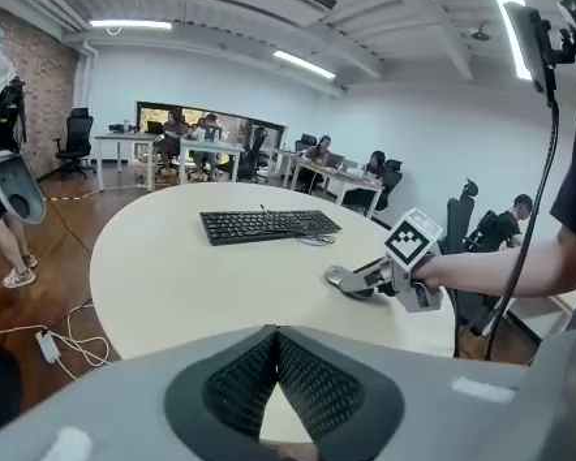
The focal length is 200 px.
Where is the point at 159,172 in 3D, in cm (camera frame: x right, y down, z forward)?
(-248.8, -114.3, 330.2)

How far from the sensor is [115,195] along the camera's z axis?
6.718ft

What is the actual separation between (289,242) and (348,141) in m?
4.17

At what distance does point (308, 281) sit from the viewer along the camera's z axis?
39.9cm

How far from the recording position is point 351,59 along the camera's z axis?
8.563ft

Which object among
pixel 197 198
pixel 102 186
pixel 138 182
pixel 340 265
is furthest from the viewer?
pixel 138 182

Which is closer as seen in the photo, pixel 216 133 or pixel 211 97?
pixel 216 133

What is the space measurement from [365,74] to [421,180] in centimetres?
252.2

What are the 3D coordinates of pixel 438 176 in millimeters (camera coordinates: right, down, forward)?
(2264, -801, 2538)

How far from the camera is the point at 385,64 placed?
2.92m

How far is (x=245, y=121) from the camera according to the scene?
4.25 metres

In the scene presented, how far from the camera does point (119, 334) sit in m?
0.19

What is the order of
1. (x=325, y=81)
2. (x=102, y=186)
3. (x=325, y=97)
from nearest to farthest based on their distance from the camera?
1. (x=102, y=186)
2. (x=325, y=81)
3. (x=325, y=97)

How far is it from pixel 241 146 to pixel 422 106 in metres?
3.87

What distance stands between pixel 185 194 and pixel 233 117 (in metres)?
4.35

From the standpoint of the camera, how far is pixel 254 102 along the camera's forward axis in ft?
13.33

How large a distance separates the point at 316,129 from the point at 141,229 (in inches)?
206.90

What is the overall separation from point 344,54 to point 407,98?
1.29 meters

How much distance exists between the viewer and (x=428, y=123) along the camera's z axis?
8.382 feet

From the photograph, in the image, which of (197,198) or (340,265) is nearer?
(340,265)

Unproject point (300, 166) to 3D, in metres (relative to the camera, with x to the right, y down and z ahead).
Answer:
(0.208, -1.046, 3.104)

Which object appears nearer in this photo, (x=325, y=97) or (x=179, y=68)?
(x=179, y=68)

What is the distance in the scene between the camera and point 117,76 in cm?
243.7
